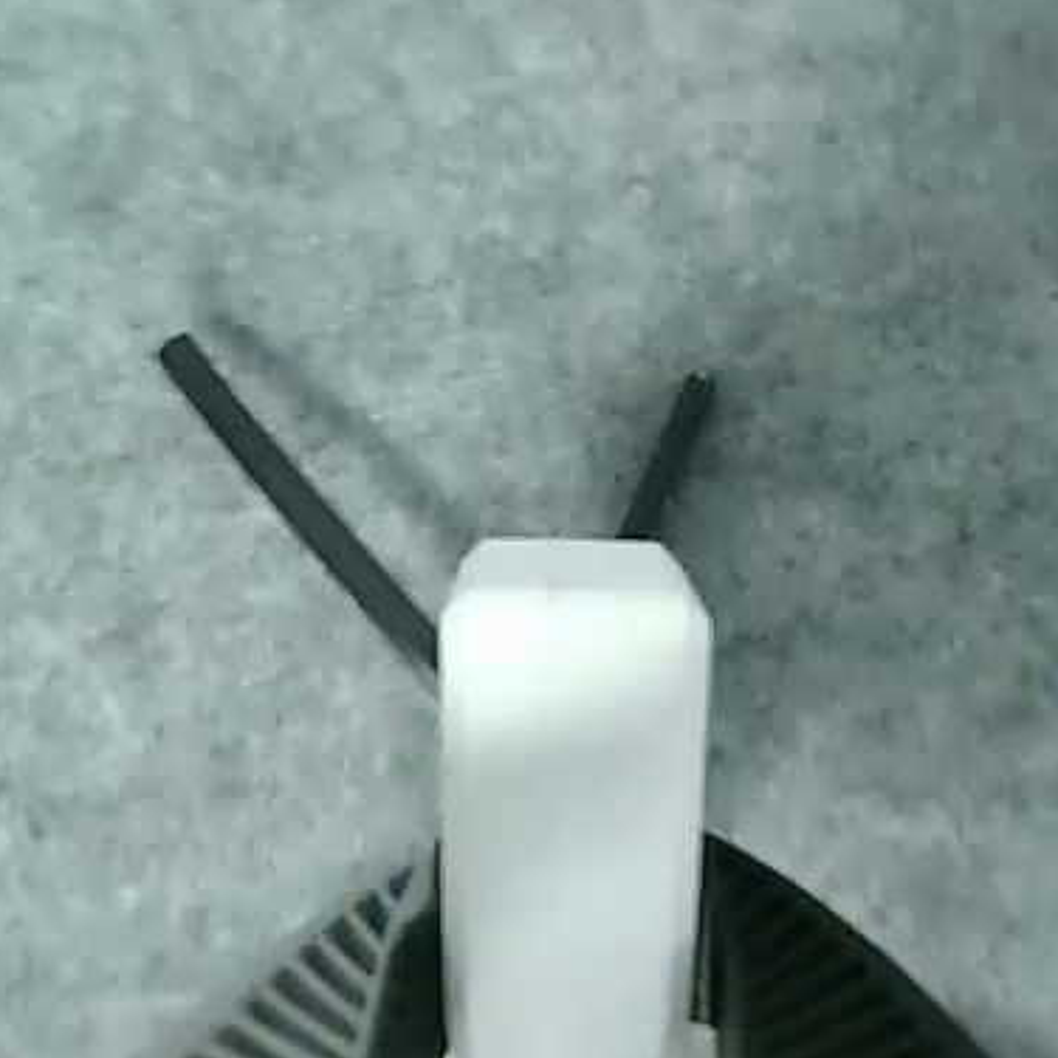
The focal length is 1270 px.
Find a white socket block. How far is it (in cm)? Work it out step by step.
Pixel: (574, 641)
Opposite edges: (441, 853), (698, 853)
Size in the image = 698 − 441 = 257 px
Physical size ≈ 2.2 cm
Distance = focal length × physical size / size in the image = 1270 × 2.2 / 257 = 10.9 cm
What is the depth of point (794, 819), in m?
0.154
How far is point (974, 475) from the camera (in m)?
0.146
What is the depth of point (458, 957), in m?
0.111
